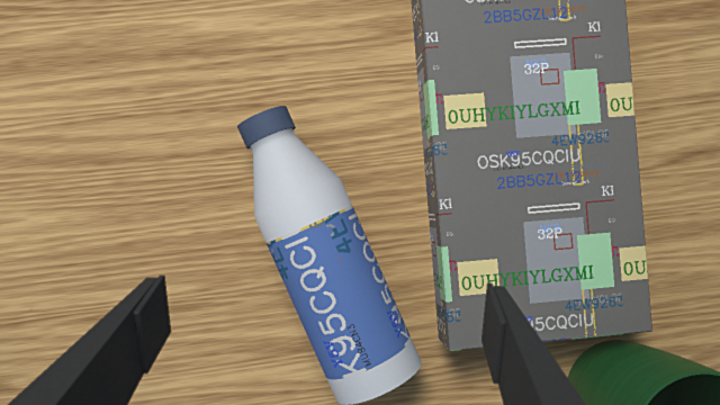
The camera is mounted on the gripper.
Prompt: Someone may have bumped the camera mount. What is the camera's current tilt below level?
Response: 86 deg

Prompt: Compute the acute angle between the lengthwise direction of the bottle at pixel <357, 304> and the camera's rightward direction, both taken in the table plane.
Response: 66 deg

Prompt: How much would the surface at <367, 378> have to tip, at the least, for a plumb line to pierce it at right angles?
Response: 10 deg

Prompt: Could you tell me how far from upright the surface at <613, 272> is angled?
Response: 90 deg

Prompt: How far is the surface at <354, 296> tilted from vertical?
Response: 74 deg

